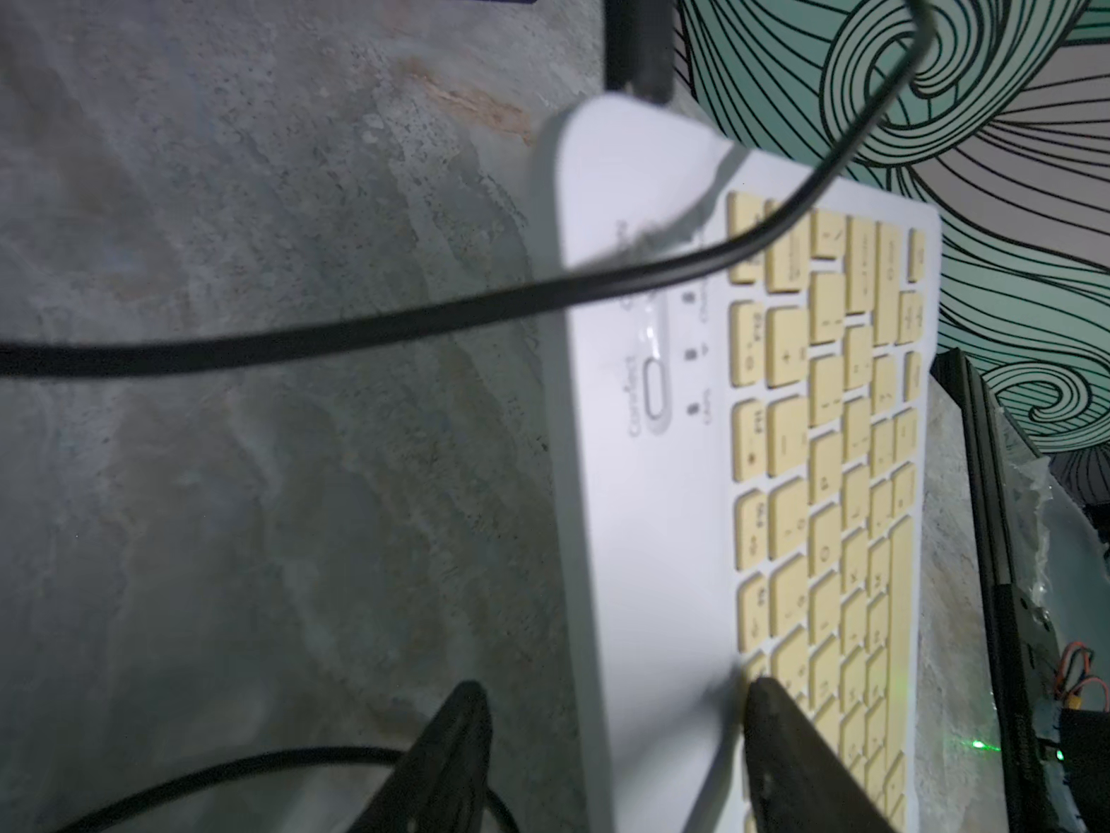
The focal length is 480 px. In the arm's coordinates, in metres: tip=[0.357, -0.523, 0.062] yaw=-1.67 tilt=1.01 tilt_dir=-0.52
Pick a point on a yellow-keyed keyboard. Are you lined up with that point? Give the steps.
Yellow-keyed keyboard: pixel (678, 513)
Going straight down, the gripper lands at: (613, 700)
Offset right in the image ~ -0.012 m, after correcting for the viewing angle (in raw pixels, the point is right of the landing spot)
Offset up in the image ~ 0.026 m
Image right, in the arm's axes = (cos(yaw), sin(yaw)) = (cos(-1.67), sin(-1.67)) = (-0.099, -0.995)
Image up, in the arm's axes = (-sin(yaw), cos(yaw)) = (0.995, -0.099)
Move = offset right * image right + offset up * image up = -0.012 * (-0.099, -0.995) + 0.026 * (0.995, -0.099) = (0.027, 0.009) m
New position = tip + move = (0.357, -0.523) + (0.027, 0.009) = (0.384, -0.514) m
Distance to move = sqrt(0.027**2 + 0.009**2) = 0.028 m
Lined up (within 0.02 m)? 0.028 >= 0.02, so no
